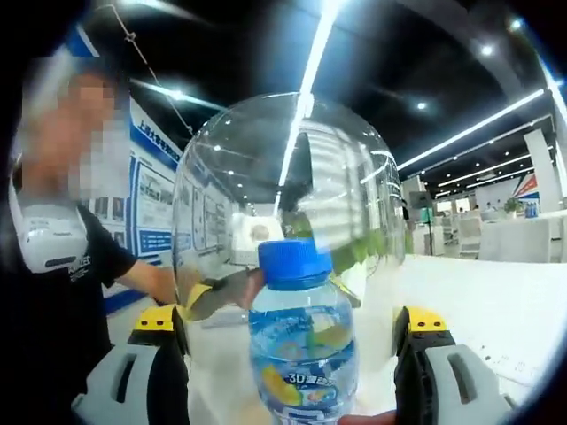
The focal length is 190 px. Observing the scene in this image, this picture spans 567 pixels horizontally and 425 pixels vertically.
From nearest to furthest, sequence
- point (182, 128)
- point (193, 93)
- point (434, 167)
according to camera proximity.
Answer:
point (193, 93)
point (182, 128)
point (434, 167)

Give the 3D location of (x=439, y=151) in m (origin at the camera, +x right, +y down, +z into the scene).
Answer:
(3.443, -1.522, 3.127)

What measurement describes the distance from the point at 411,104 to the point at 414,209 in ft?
6.35

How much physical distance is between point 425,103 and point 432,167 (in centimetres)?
239.6

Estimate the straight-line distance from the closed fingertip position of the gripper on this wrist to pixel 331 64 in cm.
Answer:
252.5

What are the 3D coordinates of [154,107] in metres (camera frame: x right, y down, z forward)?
(-1.829, -1.478, 1.687)

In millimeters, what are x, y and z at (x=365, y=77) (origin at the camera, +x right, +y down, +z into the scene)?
(987, -1859, 1827)

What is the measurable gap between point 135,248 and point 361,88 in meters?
3.44

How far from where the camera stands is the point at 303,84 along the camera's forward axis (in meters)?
1.74

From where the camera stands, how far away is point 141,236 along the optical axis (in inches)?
62.43

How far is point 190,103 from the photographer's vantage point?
2026 mm

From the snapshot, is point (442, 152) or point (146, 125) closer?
point (146, 125)

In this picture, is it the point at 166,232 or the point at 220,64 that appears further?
the point at 166,232

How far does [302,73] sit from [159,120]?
6.643ft

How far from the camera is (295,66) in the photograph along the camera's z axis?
1705 mm

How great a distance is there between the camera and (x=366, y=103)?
2338 mm

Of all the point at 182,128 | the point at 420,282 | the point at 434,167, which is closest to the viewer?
the point at 420,282

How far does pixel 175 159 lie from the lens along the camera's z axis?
2.55 metres

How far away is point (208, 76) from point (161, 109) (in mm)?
834

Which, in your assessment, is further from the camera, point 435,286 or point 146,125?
point 146,125

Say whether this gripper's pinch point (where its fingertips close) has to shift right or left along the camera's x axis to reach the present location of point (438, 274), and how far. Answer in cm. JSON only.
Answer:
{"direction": "right", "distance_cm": 58.7}

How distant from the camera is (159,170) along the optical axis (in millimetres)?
2038

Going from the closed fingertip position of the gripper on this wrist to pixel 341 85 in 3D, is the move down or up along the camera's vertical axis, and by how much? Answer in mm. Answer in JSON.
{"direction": "up", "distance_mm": 1876}

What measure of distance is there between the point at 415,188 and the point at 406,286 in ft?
13.85

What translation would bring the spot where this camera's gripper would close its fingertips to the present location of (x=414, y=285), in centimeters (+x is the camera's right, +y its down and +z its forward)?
(42.2, 18.4, 39.8)

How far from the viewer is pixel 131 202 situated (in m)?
1.43

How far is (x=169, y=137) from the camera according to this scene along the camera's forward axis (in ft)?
7.43
